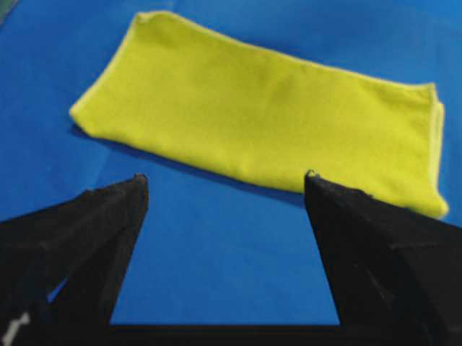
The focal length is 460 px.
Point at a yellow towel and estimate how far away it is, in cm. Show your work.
Pixel: (191, 95)
Edges: (105, 69), (439, 159)
Apparent size = √((439 - 105)² + (159 - 69)²) = 346 px
Real size ≈ 29.2 cm
Distance = focal length · real size / apparent size = 460 · 29.2 / 346 = 38.8 cm
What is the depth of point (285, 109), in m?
0.39
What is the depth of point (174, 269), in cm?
31.8
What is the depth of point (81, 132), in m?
0.39
